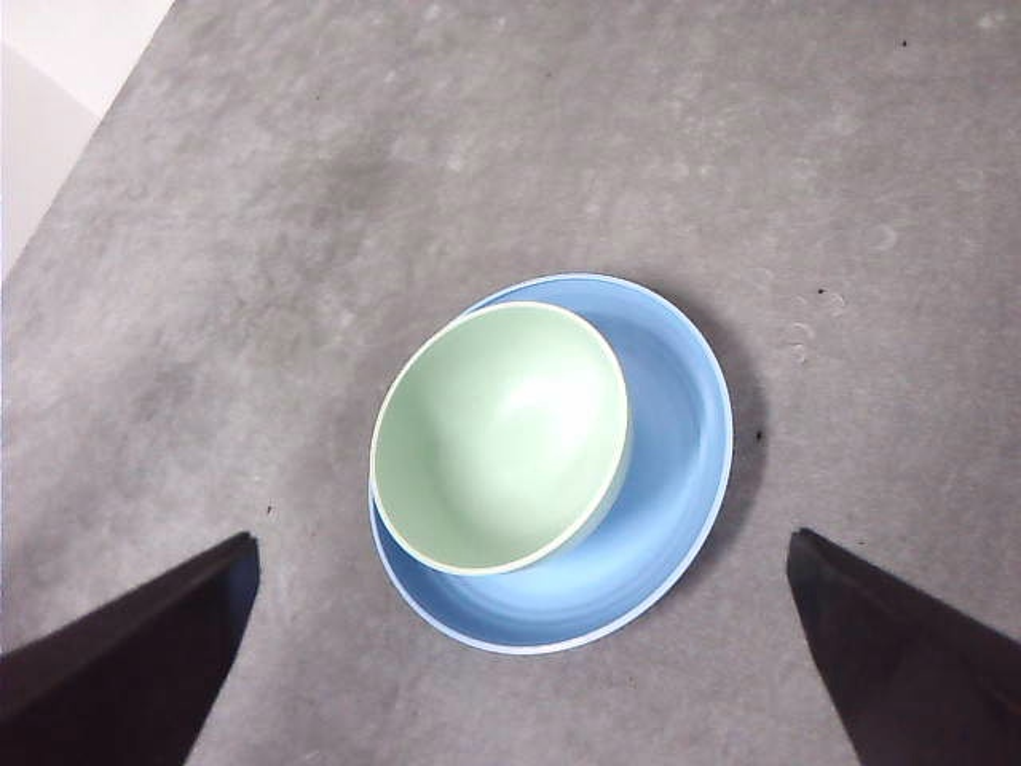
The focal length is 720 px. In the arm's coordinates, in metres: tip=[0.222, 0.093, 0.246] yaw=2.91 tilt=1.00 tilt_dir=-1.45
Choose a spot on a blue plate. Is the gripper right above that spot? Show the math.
Blue plate: pixel (562, 602)
Going straight down, the gripper lands at: (780, 710)
Offset right in the picture ≈ -0.087 m
Offset up in the picture ≈ 0.048 m
Picture right, in the arm's axes = (cos(yaw), sin(yaw)) = (cos(2.91), sin(2.91)) = (-0.973, 0.230)
Picture up, in the arm's axes = (-sin(yaw), cos(yaw)) = (-0.230, -0.973)
Move = offset right * picture right + offset up * picture up = -0.087 * (-0.973, 0.230) + 0.048 * (-0.230, -0.973) = (0.074, -0.067) m
Target = tip + move = (0.222, 0.093) + (0.074, -0.067) = (0.296, 0.026) m
Length of the move = sqrt(0.074^2 + (-0.067)^2) = 0.100 m
Lined up (within 0.02 m)? 0.100 >= 0.02, so no
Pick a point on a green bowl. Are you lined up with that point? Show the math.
Green bowl: pixel (501, 438)
Going straight down, the gripper lands at: (780, 710)
Offset right in the picture ≈ -0.116 m
Offset up in the picture ≈ 0.136 m
Picture right, in the arm's axes = (cos(yaw), sin(yaw)) = (cos(2.91), sin(2.91)) = (-0.973, 0.230)
Picture up, in the arm's axes = (-sin(yaw), cos(yaw)) = (-0.230, -0.973)
Move = offset right * picture right + offset up * picture up = -0.116 * (-0.973, 0.230) + 0.136 * (-0.230, -0.973) = (0.082, -0.159) m
Target = tip + move = (0.222, 0.093) + (0.082, -0.159) = (0.304, -0.066) m
Length of the move = sqrt(0.082^2 + (-0.159)^2) = 0.179 m
Lined up (within 0.02 m)? 0.179 >= 0.02, so no
